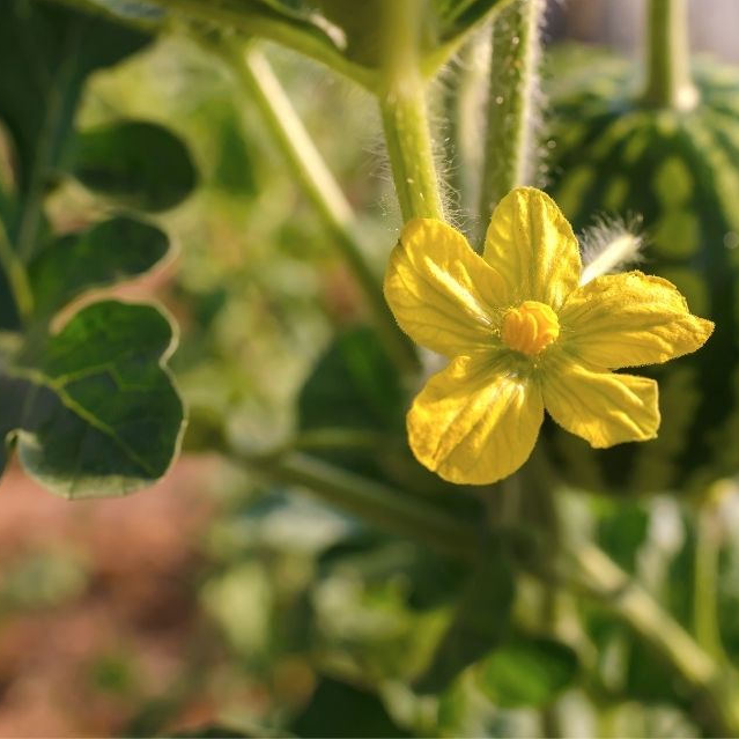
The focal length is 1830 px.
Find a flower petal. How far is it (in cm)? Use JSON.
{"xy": [630, 322], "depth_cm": 20.9}
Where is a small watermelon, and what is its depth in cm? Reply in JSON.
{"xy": [716, 245], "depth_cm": 29.5}
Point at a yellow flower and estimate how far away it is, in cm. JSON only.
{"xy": [527, 340], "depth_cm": 20.5}
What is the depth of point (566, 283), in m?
0.211
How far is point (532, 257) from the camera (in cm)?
20.9
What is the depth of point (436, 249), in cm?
20.2
